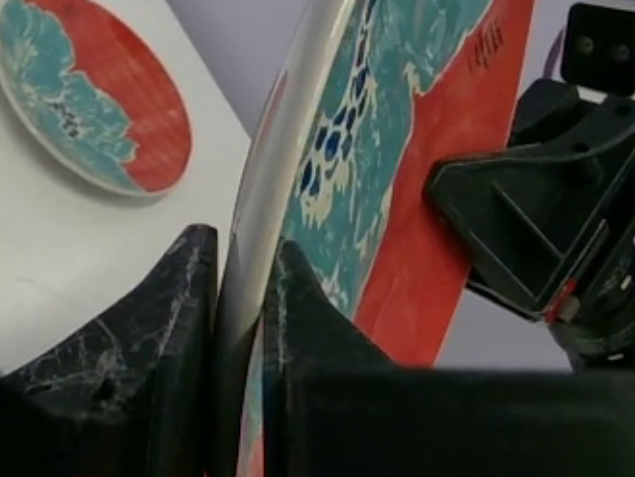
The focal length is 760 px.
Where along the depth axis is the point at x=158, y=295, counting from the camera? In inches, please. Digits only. 4.2
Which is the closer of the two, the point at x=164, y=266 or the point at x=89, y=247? point at x=164, y=266
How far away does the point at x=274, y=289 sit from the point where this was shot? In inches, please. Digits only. 4.4
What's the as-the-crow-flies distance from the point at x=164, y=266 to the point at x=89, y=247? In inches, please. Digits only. 19.3
